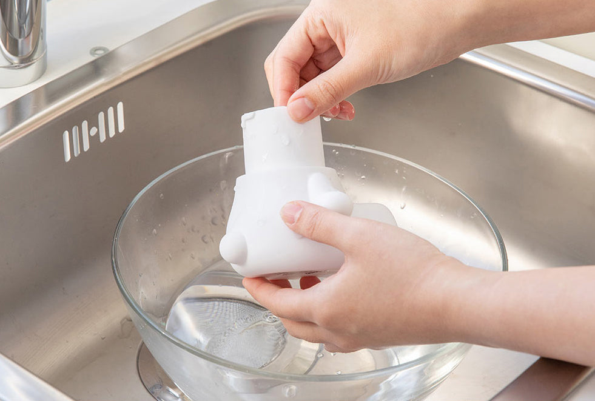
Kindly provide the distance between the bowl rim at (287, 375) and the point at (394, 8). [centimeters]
I'd say 32.9 centimeters.
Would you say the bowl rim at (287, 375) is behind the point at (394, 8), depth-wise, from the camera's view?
No
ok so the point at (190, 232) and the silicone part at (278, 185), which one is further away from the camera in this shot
The point at (190, 232).
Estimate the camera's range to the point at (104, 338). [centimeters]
That's 98.0 centimeters.
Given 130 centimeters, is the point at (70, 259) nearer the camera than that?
Yes
